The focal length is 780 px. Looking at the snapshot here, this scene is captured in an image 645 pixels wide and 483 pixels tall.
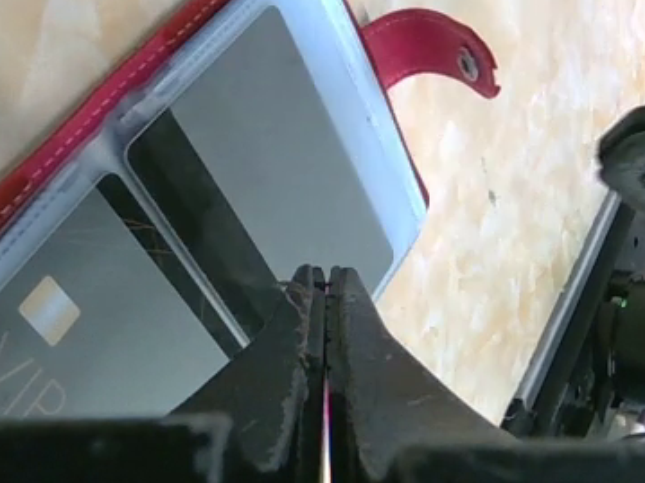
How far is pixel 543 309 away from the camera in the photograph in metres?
0.35

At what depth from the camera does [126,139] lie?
14.9cm

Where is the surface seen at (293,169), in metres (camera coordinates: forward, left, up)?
(0.186, 0.007, 0.017)

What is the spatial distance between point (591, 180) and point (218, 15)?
0.27 metres

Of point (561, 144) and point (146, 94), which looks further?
point (561, 144)

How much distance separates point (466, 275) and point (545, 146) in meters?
0.09

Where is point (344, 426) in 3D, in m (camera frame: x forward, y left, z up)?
(0.078, -0.002, -0.018)

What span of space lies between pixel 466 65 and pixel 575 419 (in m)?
0.22

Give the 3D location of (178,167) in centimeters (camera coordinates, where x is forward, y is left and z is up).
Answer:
(15.8, 2.9, 1.5)

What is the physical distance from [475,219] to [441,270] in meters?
0.03

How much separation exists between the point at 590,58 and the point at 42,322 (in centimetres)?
30.8

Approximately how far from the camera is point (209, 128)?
0.16m

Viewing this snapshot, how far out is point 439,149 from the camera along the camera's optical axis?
26.3cm

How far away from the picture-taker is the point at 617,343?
0.37 m

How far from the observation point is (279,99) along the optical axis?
17.8 centimetres

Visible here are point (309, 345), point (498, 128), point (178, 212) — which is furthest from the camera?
point (498, 128)

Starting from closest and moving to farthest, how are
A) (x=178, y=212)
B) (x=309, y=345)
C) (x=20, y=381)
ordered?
(x=309, y=345), (x=20, y=381), (x=178, y=212)

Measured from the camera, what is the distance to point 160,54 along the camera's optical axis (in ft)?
0.52

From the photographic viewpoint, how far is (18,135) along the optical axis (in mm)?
142

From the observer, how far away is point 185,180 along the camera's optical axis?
160 mm

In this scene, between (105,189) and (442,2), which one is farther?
(442,2)

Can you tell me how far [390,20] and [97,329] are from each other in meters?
0.11

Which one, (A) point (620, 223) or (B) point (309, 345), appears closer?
(B) point (309, 345)
